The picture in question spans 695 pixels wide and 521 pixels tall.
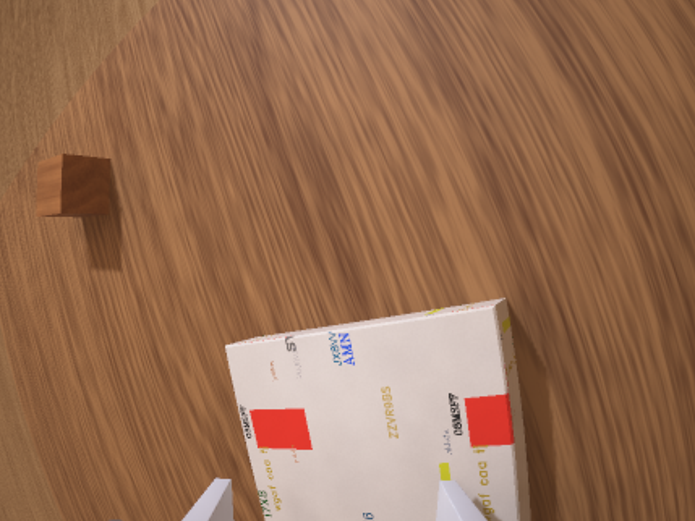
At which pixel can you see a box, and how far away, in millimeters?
[381,455], 154 millimeters

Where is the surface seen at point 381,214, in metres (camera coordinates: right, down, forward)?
(0.013, -0.017, 0.178)

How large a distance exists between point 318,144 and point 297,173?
0.015 m

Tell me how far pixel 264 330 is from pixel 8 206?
300mm

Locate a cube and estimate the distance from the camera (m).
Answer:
(73,186), 0.235 m

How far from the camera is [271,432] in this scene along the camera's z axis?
176mm

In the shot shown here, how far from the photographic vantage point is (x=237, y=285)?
212 mm

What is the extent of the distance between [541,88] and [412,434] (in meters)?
0.126

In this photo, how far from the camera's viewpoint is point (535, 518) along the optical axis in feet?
0.493

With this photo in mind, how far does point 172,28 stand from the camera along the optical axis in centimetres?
23.1

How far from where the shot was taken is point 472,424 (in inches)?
5.48

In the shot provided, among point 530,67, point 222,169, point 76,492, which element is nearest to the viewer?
point 530,67

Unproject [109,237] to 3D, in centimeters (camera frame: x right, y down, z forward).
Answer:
(-14.2, -1.6, 25.9)

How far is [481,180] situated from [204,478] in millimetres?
204

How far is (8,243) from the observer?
0.338m

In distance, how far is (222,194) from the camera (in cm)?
21.4

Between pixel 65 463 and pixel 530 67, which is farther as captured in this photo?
pixel 65 463

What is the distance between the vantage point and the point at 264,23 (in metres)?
0.201

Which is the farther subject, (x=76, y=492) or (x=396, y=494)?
(x=76, y=492)
